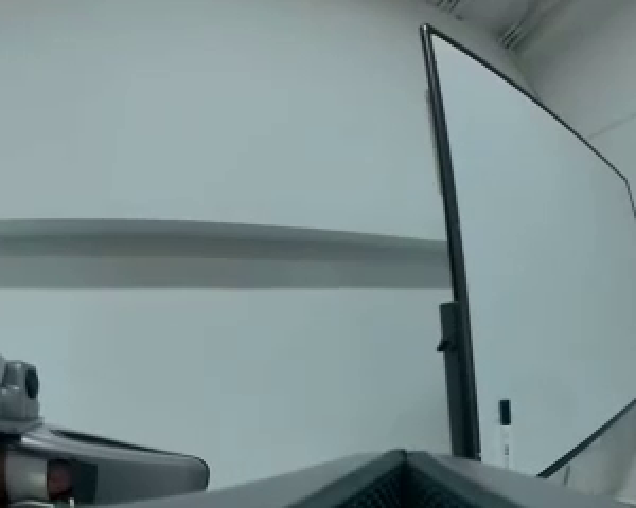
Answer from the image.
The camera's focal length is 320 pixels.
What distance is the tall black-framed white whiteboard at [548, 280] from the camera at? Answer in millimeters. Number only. 513
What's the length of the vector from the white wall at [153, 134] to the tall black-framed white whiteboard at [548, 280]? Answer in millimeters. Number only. 1072
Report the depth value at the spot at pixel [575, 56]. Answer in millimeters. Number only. 1351
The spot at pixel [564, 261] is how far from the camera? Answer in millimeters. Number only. 558
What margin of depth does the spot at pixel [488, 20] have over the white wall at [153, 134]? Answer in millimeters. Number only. 728
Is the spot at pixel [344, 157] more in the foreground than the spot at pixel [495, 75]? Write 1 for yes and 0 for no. 0
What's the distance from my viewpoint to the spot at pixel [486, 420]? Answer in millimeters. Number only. 365
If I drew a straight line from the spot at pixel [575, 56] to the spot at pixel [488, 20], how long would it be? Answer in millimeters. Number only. 599
